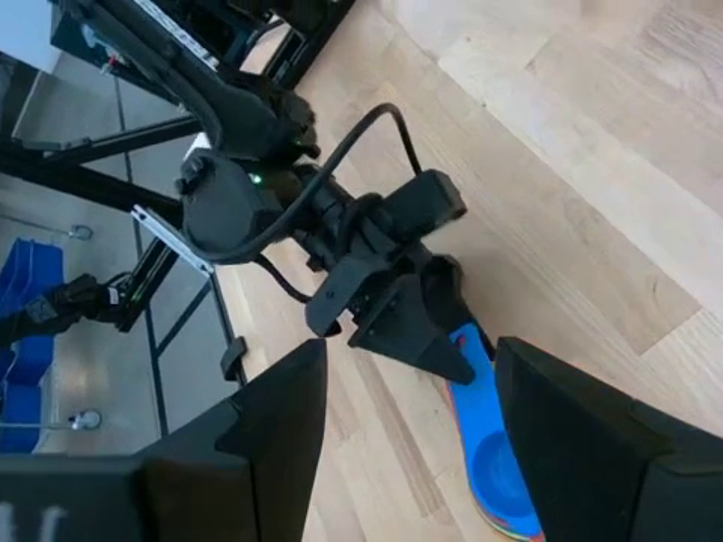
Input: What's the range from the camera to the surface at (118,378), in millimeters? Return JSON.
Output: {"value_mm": 2943}
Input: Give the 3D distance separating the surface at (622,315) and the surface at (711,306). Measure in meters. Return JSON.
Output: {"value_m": 0.051}
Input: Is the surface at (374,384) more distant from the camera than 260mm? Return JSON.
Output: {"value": true}
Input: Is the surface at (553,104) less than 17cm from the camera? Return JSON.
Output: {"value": false}
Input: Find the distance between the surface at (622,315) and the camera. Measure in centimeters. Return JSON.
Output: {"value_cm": 33.1}
